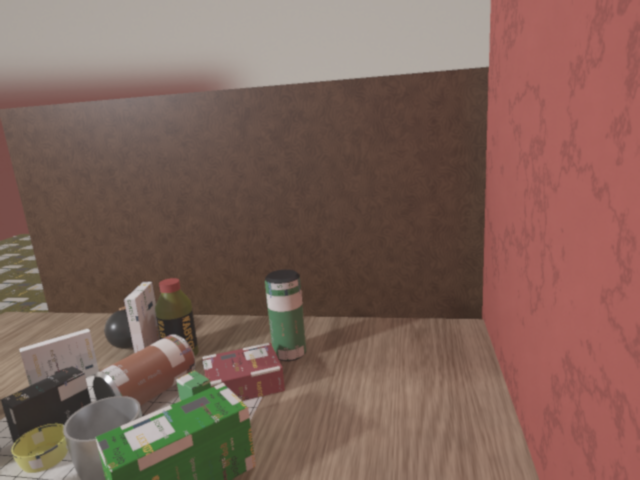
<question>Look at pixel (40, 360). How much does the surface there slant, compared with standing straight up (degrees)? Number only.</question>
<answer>0</answer>
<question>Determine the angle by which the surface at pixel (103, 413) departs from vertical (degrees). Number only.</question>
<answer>1</answer>
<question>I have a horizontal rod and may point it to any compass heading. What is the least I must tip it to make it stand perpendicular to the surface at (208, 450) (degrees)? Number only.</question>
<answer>0</answer>
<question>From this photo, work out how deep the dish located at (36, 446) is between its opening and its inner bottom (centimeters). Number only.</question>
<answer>2.2</answer>
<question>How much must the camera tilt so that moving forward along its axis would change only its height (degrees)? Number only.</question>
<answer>75</answer>
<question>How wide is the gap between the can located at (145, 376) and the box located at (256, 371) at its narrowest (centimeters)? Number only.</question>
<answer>1.1</answer>
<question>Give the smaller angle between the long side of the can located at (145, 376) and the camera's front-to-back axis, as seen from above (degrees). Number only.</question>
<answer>36</answer>
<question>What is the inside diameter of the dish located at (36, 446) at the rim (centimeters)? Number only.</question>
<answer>5.4</answer>
